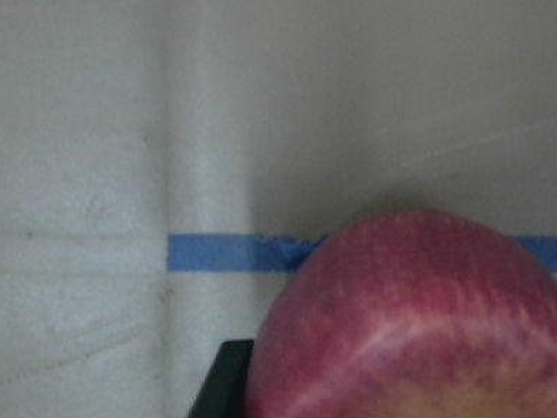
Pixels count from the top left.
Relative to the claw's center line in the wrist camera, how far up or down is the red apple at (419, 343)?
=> 2.0 cm up
